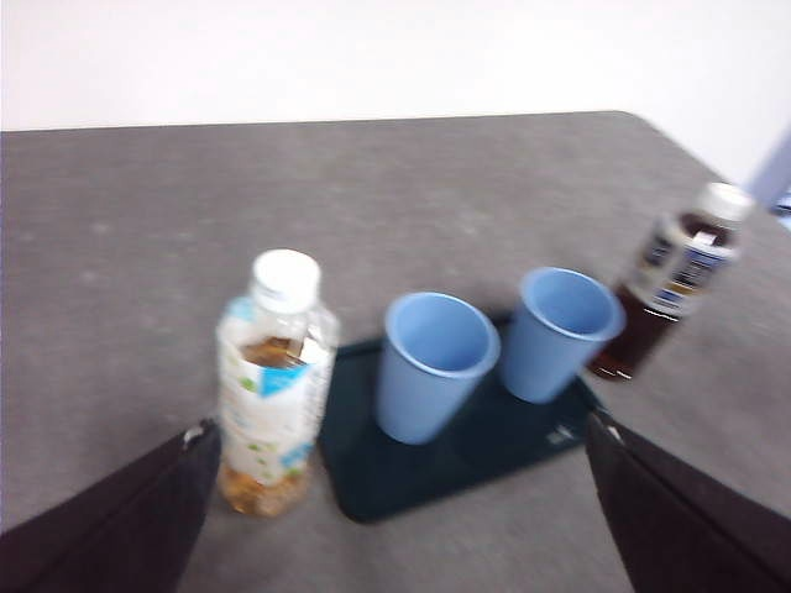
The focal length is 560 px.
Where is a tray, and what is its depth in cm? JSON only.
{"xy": [498, 435], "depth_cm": 47.7}
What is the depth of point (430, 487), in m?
0.43
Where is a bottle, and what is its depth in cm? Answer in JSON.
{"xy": [693, 243], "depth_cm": 44.6}
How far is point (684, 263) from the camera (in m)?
0.46
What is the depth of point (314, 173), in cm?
69.9
